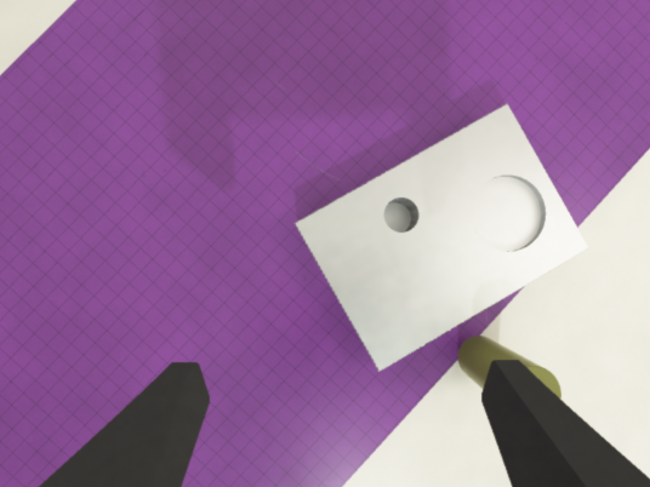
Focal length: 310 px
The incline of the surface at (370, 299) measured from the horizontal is 0 deg.
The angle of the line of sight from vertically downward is 2 deg.
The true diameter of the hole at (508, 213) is 4 centimeters.
